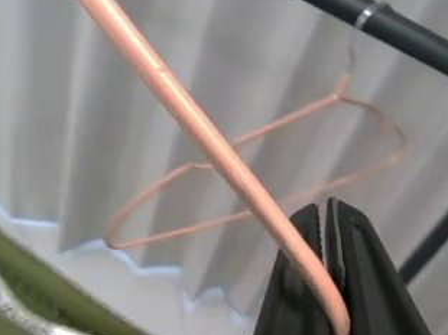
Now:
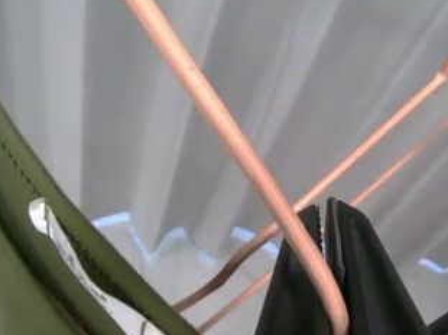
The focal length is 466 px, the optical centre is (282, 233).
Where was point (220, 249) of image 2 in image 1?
[248, 310]
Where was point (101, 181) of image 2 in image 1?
[164, 232]
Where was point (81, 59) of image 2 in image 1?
[173, 135]
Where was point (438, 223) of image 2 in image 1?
[446, 319]
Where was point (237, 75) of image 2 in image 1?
[283, 162]
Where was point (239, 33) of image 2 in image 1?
[289, 131]
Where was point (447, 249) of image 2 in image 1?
out of view
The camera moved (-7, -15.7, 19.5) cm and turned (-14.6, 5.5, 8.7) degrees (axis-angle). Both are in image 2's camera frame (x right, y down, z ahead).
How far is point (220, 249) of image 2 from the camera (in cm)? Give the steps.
Same point in image 1: (248, 310)
Lens distortion: small
Corrected for the turn = (248, 310) rotated by (14.6, -5.5, -8.7) degrees = (206, 199)
Disparity in y = 199 - 249 = -50 px
Pixels from centre = 199 - 233 = -34 px
Depth = (focal length * move down - pixels from centre * move ahead) / disparity = (466 * (-15.7) - (-34) * 19.5) / (-50) = (-7316.2 - (-663)) / (-50) = -6653.2 / (-50) = 133.1 cm
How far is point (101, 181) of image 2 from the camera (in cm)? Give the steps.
Same point in image 1: (164, 232)
Lens distortion: small
Corrected for the turn = (164, 232) rotated by (14.6, -5.5, -8.7) degrees = (103, 132)
Disparity in y = 132 - 181 = -49 px
Pixels from centre = 132 - 233 = -101 px
Depth = (focal length * move down - pixels from centre * move ahead) / disparity = (466 * (-15.7) - (-101) * 19.5) / (-49) = (-7316.2 - (-1969.5)) / (-49) = -5346.7 / (-49) = 109.1 cm
